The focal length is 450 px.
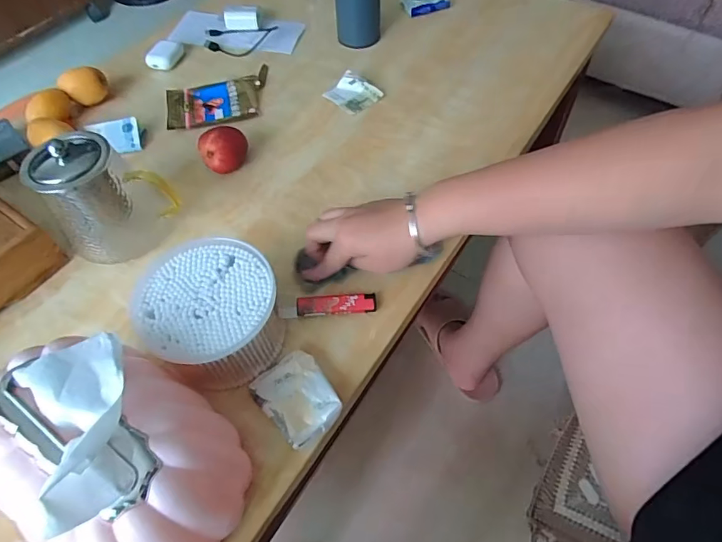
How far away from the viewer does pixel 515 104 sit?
624 millimetres

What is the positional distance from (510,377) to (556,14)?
614 millimetres

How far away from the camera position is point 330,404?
392 millimetres

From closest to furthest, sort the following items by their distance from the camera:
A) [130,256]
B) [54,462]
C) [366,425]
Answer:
1. [54,462]
2. [130,256]
3. [366,425]

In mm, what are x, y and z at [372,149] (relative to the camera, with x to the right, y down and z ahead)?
(14, -157, 588)

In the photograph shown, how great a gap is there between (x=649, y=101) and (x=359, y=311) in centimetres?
116.3

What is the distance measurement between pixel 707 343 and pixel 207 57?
745 mm

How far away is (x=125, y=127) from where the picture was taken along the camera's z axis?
1.951 ft

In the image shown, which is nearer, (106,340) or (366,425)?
(106,340)

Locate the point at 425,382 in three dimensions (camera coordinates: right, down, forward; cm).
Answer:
(12.3, 21.2, 86.6)

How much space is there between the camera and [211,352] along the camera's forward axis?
362mm

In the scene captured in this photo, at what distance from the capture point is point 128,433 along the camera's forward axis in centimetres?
29.6

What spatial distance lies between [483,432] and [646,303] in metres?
0.469

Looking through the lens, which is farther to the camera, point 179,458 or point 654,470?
point 654,470

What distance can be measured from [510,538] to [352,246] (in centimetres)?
59.6

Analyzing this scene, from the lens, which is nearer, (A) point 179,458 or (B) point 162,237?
(A) point 179,458

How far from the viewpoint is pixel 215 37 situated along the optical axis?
729 mm

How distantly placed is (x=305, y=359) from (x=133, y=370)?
0.464ft

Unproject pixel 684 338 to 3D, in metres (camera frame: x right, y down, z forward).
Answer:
(0.291, 0.061, 0.411)

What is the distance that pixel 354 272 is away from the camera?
1.561ft

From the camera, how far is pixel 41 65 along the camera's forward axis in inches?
57.46

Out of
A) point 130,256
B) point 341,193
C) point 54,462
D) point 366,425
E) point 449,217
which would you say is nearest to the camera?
point 54,462

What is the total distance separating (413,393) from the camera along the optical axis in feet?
2.814
